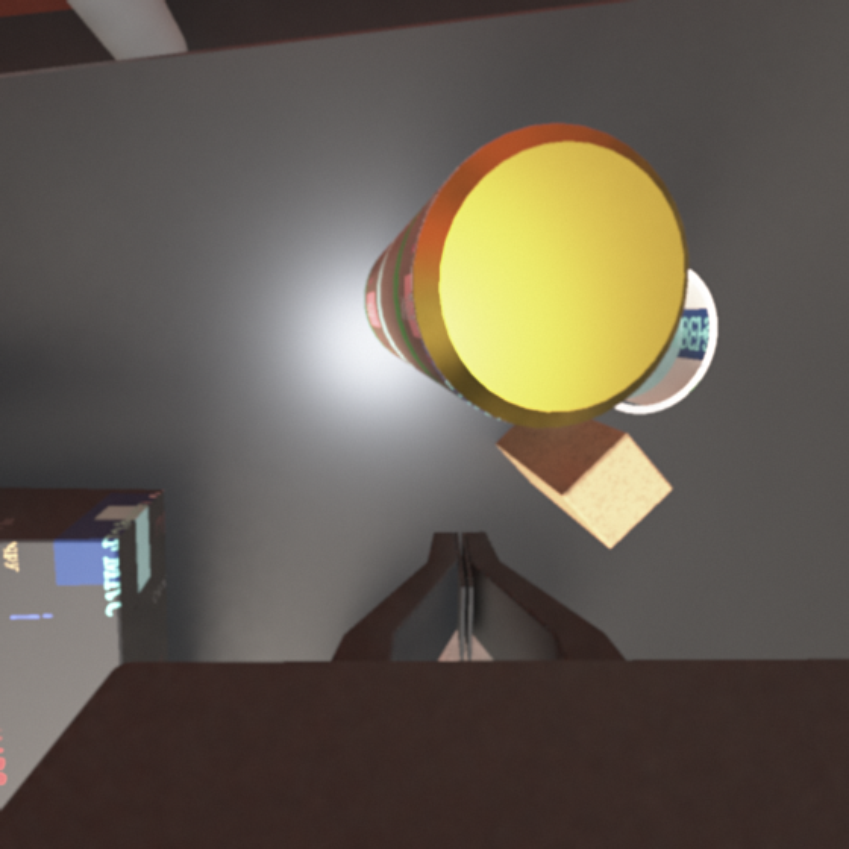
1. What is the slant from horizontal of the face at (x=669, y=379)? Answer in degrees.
~90 deg
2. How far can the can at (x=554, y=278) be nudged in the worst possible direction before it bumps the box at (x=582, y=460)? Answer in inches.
~1.6 inches
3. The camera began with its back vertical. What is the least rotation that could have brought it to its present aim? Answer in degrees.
~74 deg
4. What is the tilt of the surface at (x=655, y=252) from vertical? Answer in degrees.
~90 deg
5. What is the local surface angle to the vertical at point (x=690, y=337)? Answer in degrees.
~0 deg
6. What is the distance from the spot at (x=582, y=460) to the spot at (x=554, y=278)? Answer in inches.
~3.9 inches
